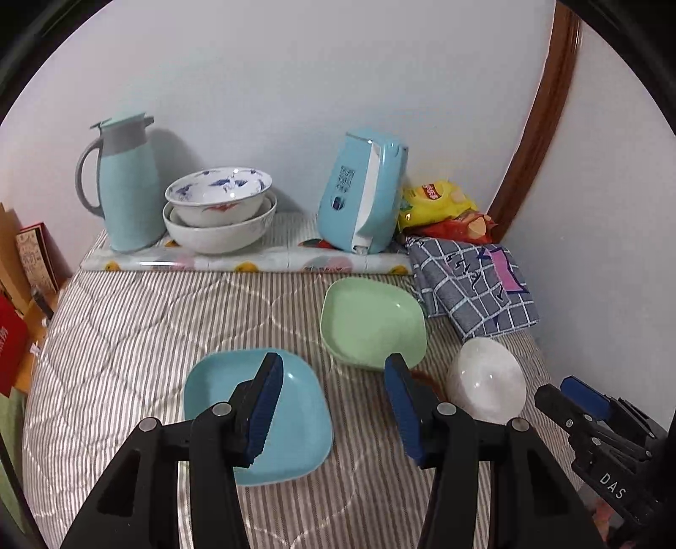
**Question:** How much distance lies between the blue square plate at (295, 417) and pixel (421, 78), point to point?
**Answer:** 596 mm.

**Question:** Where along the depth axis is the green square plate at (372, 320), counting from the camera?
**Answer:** 372 mm.

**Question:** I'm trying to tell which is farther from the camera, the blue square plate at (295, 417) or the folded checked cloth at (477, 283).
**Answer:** The folded checked cloth.

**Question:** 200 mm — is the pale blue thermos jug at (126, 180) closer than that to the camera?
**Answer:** No.

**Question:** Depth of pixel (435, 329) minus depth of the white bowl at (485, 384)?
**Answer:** 81 mm.

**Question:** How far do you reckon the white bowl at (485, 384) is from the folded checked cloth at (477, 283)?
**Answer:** 191 mm.

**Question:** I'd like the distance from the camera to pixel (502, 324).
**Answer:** 407 mm.

